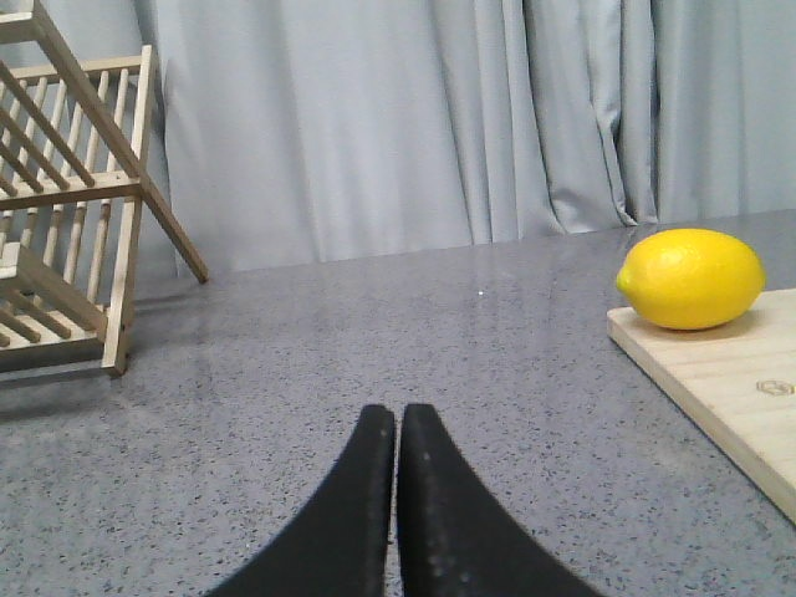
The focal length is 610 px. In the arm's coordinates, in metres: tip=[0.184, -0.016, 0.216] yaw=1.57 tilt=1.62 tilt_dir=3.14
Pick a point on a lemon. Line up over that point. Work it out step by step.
Lemon: at (687, 279)
Where the gripper would land: below the image
Offset right in the image ≈ 0.167 m
Offset up in the image ≈ 0.248 m
Image right, in the arm's axes = (cos(yaw), sin(yaw)) = (cos(1.57), sin(1.57)) = (0.001, 1.000)
Image up, in the arm's axes = (-sin(yaw), cos(yaw)) = (-1.000, 0.001)
Move = offset right * image right + offset up * image up = 0.167 * (0.001, 1.000) + 0.248 * (-1.000, 0.001) = (-0.248, 0.167) m
Target = tip + move = (0.184, -0.016) + (-0.248, 0.167) = (-0.064, 0.151) m
Distance to move = sqrt((-0.248)^2 + 0.167^2) = 0.299 m
Lined up to begin with (within 0.02 m)? 0.299 >= 0.02, so no
